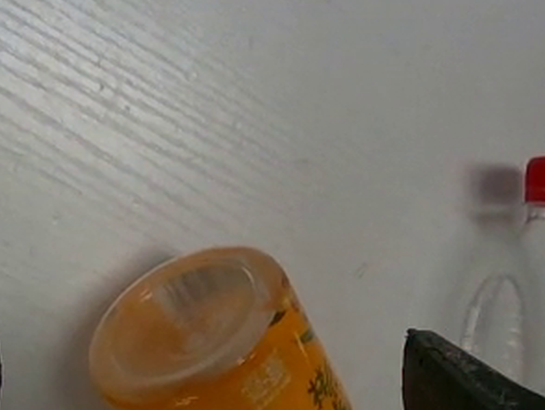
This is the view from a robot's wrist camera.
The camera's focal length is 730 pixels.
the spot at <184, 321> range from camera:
20.3 centimeters
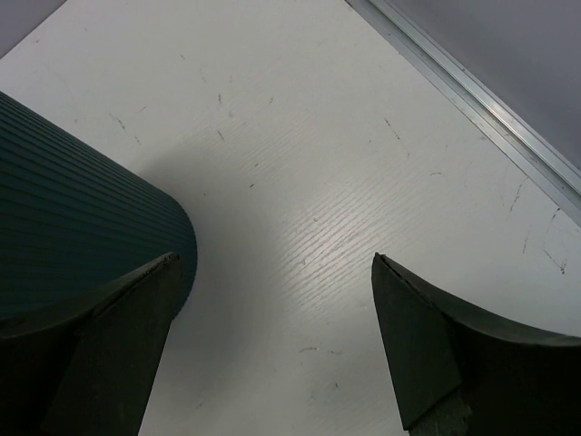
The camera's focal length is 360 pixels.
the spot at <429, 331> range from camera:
8.9 centimeters
